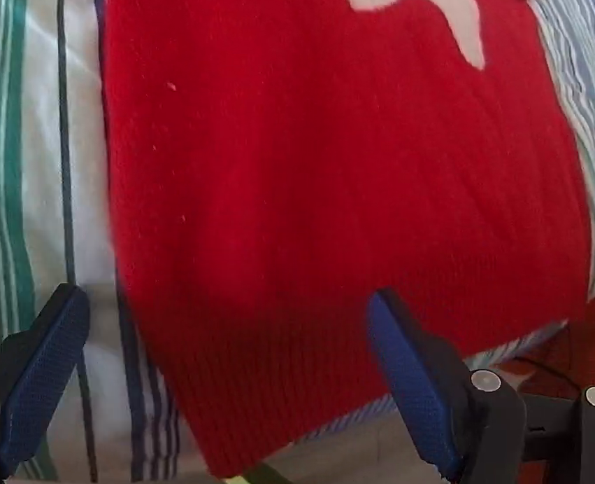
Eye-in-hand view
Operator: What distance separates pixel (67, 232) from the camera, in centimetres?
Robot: 10.1 centimeters
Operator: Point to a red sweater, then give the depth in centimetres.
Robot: (302, 134), 14.5 centimeters
